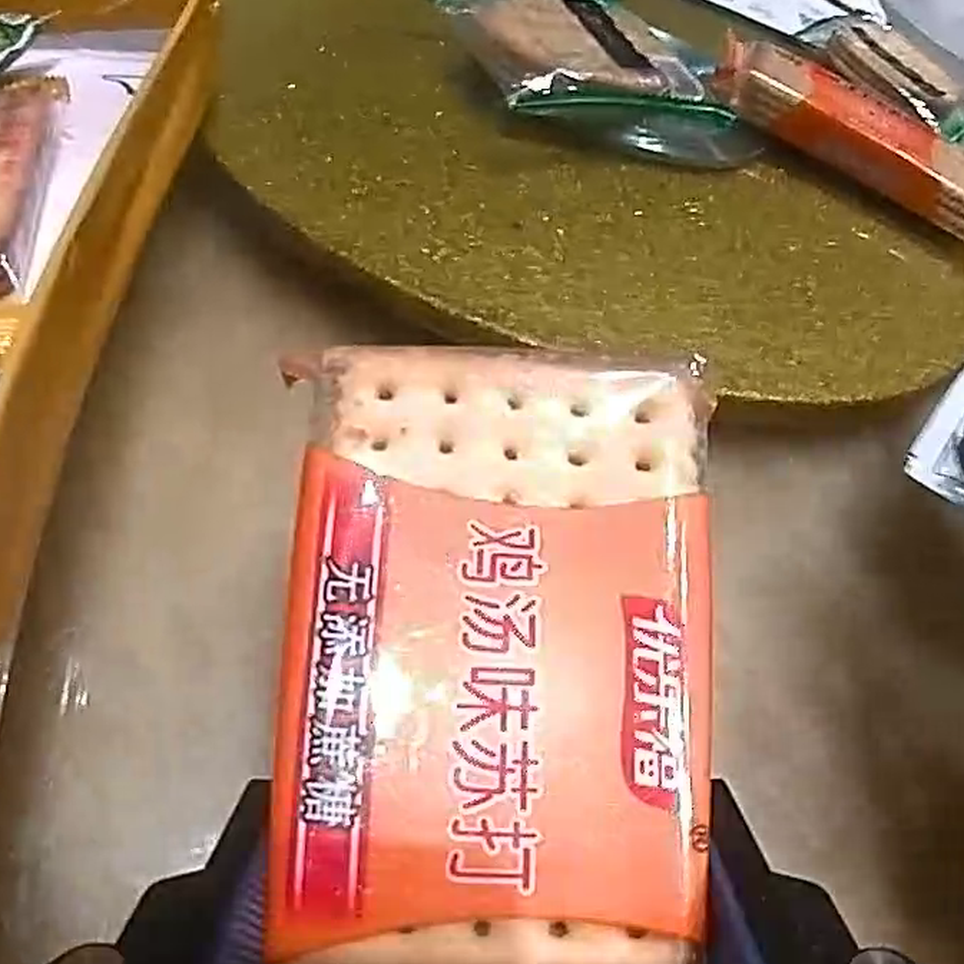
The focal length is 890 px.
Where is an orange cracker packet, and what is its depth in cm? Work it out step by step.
Pixel: (494, 699)
Edges: (274, 759), (708, 797)
Size in the image = √((708 - 274)² + (797 - 759)²) = 436 px
Actual size ≈ 5.3 cm
Depth = focal length × actual size / size in the image = 890 × 5.3 / 436 = 10.8 cm
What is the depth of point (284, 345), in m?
0.219
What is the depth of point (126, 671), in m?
0.168
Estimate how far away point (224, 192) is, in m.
0.244
